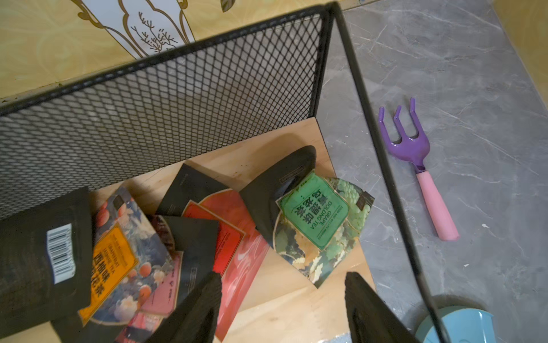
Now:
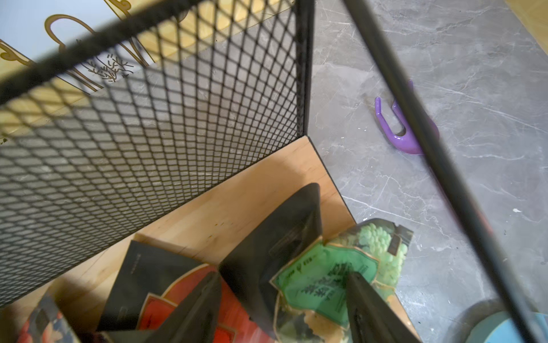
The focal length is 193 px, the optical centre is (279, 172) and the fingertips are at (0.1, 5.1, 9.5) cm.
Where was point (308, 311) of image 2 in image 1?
[298, 231]
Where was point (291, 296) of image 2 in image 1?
[288, 212]
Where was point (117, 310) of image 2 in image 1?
[168, 206]
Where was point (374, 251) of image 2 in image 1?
[347, 197]
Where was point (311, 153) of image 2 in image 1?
[316, 130]
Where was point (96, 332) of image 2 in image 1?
[155, 215]
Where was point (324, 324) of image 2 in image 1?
[307, 243]
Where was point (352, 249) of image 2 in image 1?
[332, 189]
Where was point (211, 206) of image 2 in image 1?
[240, 152]
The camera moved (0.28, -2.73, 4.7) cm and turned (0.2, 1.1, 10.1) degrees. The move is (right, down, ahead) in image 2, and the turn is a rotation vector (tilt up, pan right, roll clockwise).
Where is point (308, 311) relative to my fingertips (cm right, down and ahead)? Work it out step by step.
In image 1: (298, 231)
Lens distortion: small
Without the rotation = (298, 231) rotated by (-0.2, -1.1, -10.1) degrees = (304, 228)
Parallax in y = 228 − 311 = -83 px
Pixels from centre = 228 − 172 = 56 px
Depth = (focal length × move down − pixels from centre × move ahead) / parallax = (193 × (-2.73) − 56 × 4.7) / (-83) = (-526.89 − 263.2) / (-83) = -790.09 / (-83) = 9.5 cm
Right of the camera ≈ 1.4 cm
Down from the camera ≈ 6.4 cm
From the fingertips = (right, down, depth) − fingertips = (1.4, 6.4, 9.5) − (0.1, 5.1, 9.5) = (1.3, 1.3, 0.0) cm
Would closing now pinch that exact spot? maybe
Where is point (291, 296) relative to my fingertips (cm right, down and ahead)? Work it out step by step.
In image 1: (288, 212)
Lens distortion: small
Without the rotation = (288, 212) rotated by (-0.2, -1.1, -10.1) degrees = (291, 211)
Parallax in y = 211 − 296 = -85 px
Pixels from centre = 211 − 172 = 39 px
Depth = (focal length × move down − pixels from centre × move ahead) / parallax = (193 × (-2.73) − 39 × 4.7) / (-85) = (-526.89 − 183.3) / (-85) = -710.19 / (-85) = 8.4 cm
Right of the camera ≈ 0.5 cm
Down from the camera ≈ 5.0 cm
From the fingertips = (right, down, depth) − fingertips = (0.5, 5.0, 8.4) − (0.1, 5.1, 9.5) = (0.4, -0.1, -1.1) cm
Would closing now pinch that exact spot? yes
